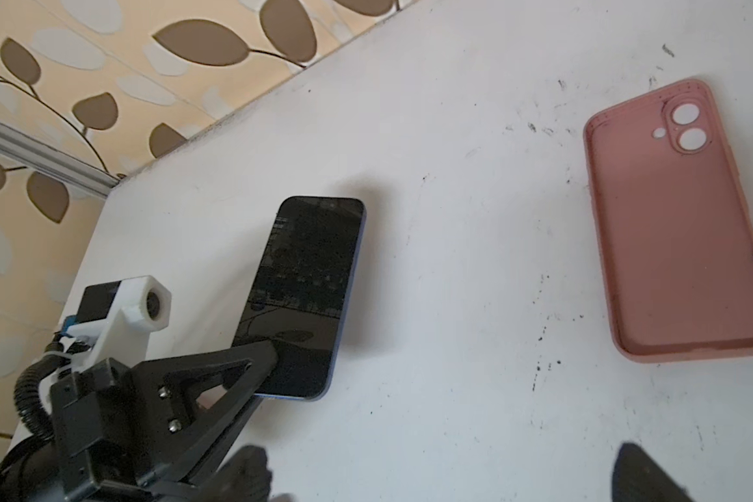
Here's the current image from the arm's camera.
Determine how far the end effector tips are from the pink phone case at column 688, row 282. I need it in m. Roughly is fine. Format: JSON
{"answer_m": 0.19}
